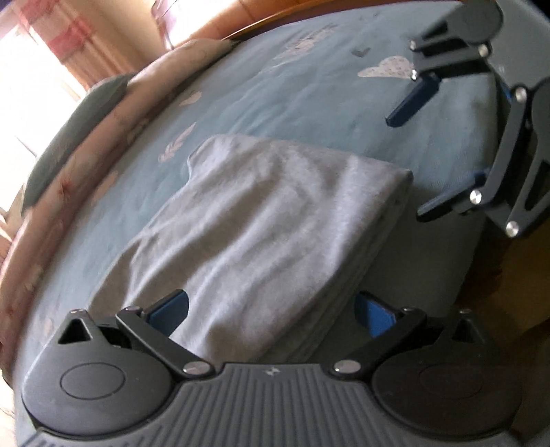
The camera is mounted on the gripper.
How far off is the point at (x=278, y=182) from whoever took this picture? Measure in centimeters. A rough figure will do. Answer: It's roughly 21 cm from the lens.
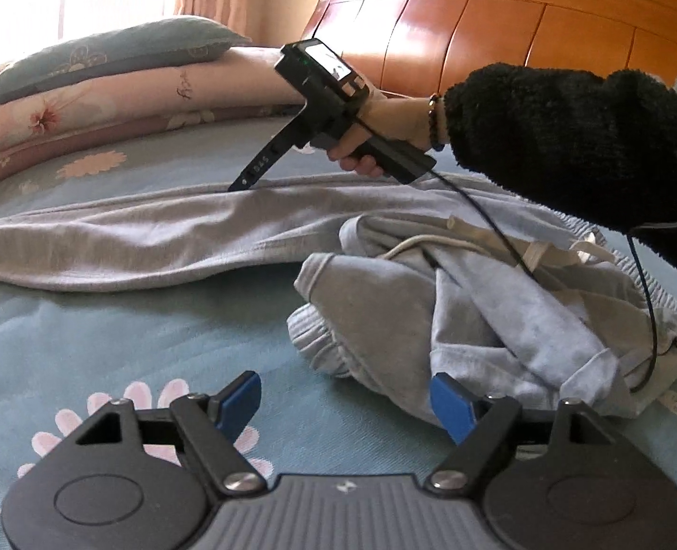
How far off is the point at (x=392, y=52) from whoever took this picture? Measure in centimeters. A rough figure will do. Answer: It's roughly 101 cm from the lens.
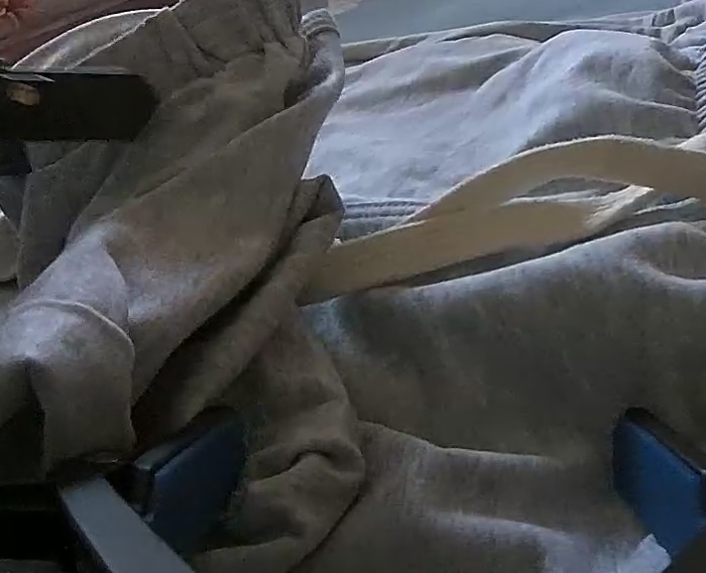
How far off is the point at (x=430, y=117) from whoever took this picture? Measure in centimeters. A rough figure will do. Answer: It's roughly 32 cm from the lens.
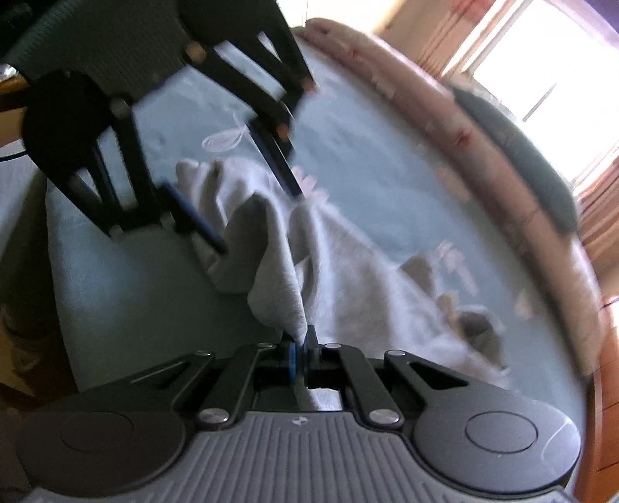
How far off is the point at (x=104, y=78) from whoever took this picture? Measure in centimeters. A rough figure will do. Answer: It's roughly 7 cm from the lens.
